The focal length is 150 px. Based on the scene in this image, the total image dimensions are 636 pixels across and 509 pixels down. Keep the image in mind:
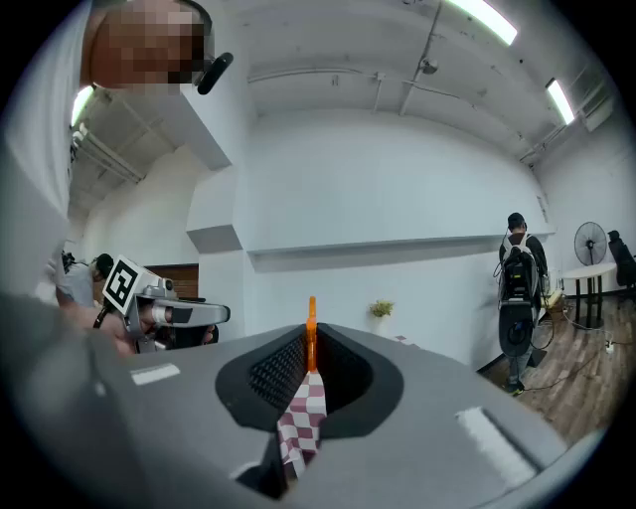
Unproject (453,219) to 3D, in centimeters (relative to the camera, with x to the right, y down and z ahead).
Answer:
(117.3, -29.0, 101.8)

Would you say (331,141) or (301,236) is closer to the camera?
(301,236)

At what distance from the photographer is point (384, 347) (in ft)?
0.233

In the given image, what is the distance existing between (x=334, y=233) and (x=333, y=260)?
237mm

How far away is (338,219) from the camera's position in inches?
41.15

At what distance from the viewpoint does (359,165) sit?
44.78 inches

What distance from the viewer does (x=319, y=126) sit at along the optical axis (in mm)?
1259

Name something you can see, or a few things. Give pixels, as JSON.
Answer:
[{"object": "star stick", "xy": [310, 325]}]

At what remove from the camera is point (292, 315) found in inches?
42.81

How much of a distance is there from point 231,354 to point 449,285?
159.8 cm

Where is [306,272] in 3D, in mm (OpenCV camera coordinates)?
(-86, 155, 1145)

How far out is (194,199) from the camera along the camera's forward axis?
93.9 cm

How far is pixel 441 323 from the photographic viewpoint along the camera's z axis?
1.010 metres

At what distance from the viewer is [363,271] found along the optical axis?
44.40 inches

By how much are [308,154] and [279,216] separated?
635 mm

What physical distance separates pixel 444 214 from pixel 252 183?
164.6 centimetres

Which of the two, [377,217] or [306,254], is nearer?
[377,217]

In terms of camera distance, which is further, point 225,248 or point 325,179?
point 325,179
